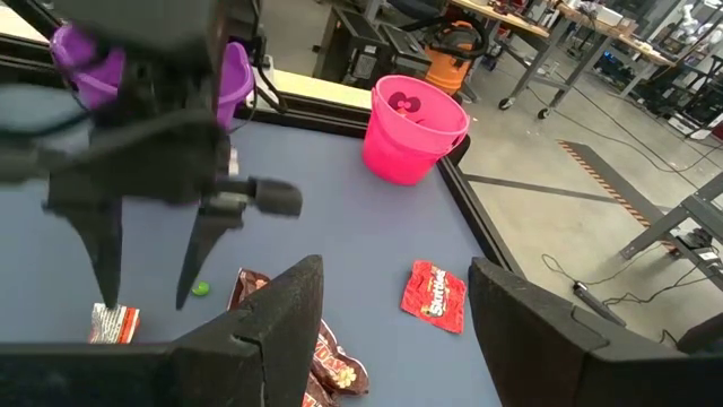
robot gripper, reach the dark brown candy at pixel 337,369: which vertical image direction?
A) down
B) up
A
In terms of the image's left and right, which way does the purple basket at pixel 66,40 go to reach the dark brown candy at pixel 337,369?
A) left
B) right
B
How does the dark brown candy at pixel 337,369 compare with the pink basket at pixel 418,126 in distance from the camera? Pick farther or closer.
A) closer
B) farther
A
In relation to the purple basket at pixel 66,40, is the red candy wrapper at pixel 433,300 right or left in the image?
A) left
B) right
B
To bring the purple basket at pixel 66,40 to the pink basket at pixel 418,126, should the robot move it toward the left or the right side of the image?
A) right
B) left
A
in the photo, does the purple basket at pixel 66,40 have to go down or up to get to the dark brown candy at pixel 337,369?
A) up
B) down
B
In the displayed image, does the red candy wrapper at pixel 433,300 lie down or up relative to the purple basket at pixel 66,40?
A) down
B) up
A
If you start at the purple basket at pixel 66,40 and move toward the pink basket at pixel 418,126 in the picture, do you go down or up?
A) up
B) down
B
